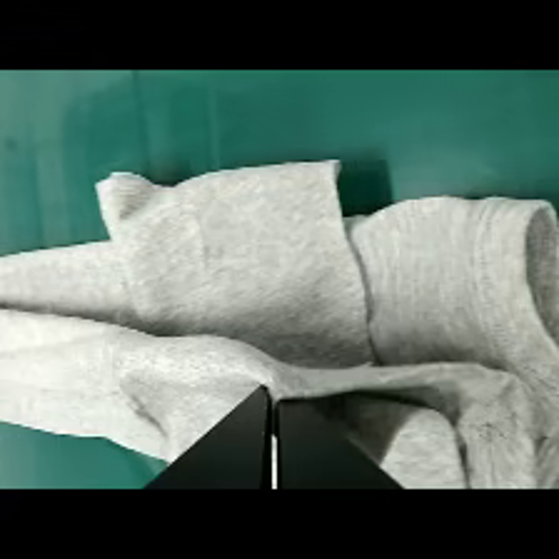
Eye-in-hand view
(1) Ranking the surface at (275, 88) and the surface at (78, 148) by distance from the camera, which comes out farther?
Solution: The surface at (78, 148)
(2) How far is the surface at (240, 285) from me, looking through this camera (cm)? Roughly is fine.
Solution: Approximately 25 centimetres
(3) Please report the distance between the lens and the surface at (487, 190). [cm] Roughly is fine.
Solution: Approximately 22 centimetres
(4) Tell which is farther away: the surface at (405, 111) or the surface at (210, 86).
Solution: The surface at (210, 86)
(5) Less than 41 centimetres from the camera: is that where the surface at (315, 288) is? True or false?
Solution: True
